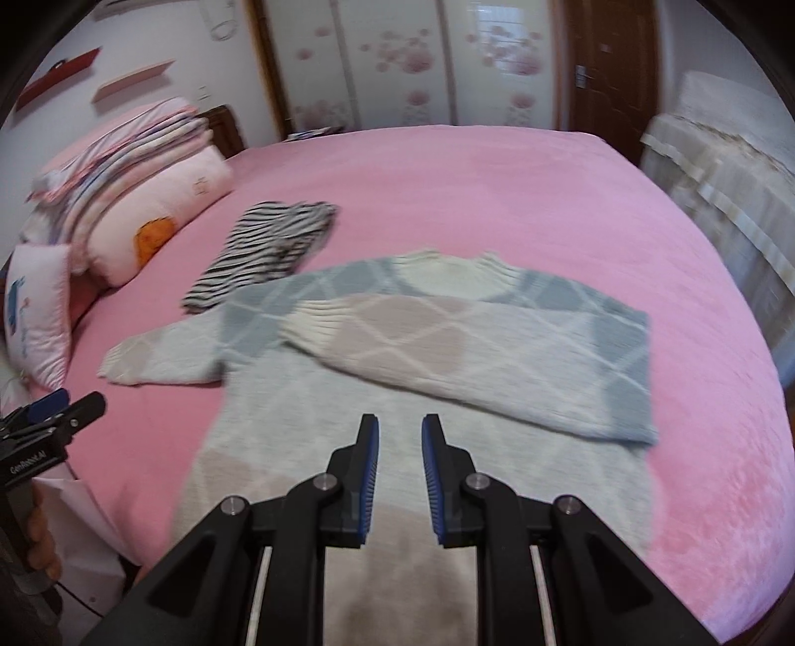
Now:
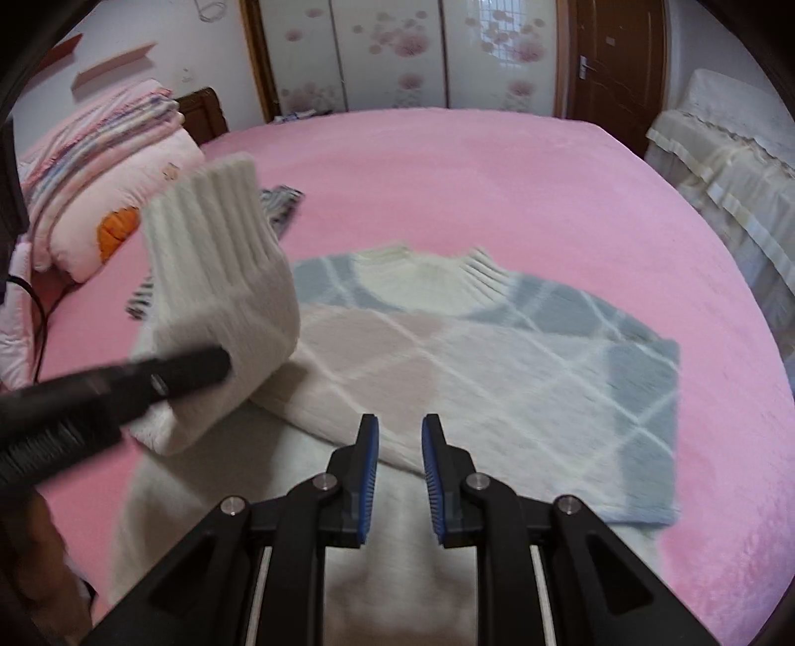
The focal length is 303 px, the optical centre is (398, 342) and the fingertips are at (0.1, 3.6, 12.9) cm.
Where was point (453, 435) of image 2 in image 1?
[479, 375]
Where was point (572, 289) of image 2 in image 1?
[563, 279]
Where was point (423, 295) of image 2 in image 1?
[450, 285]
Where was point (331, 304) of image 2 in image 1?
[380, 293]
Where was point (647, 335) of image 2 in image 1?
[622, 309]
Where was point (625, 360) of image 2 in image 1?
[605, 327]
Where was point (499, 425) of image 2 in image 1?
[511, 368]
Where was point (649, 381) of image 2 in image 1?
[623, 341]
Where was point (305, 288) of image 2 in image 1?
[358, 283]
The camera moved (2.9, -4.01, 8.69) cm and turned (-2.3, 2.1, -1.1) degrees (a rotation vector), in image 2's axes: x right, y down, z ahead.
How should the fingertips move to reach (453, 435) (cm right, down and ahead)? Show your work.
Same point in image 1: (479, 375)
Lens distortion: small
Corrected for the turn = (479, 375) rotated by (2.3, -2.1, 1.1) degrees = (466, 364)
Disparity in y = 364 − 435 = -71 px
Pixels from centre = 364 − 342 = 22 px
Depth = (focal length × move down − pixels from centre × move ahead) / disparity = (303 × (-4.01) − 22 × 8.69) / (-71) = (-1215.03 − 191.18) / (-71) = -1406.21 / (-71) = 19.8 cm
Right of the camera ≈ 3.8 cm
Down from the camera ≈ 6.4 cm
From the fingertips = (right, down, depth) − fingertips = (3.8, 6.4, 19.8) − (0.1, 3.6, 12.9) = (3.7, 2.8, 6.9) cm
Would the fingertips close on that exact spot? no
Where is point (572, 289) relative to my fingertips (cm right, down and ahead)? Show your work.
Same point in image 1: (563, 279)
Lens distortion: too large to triangulate
Estimated depth ≈ 25.4 cm
Right of the camera ≈ 16.7 cm
Down from the camera ≈ -5.1 cm
From the fingertips = (right, down, depth) − fingertips = (16.7, -5.1, 25.4) − (0.1, 3.6, 12.9) = (16.6, -8.7, 12.5) cm
Would the fingertips close on that exact spot? no
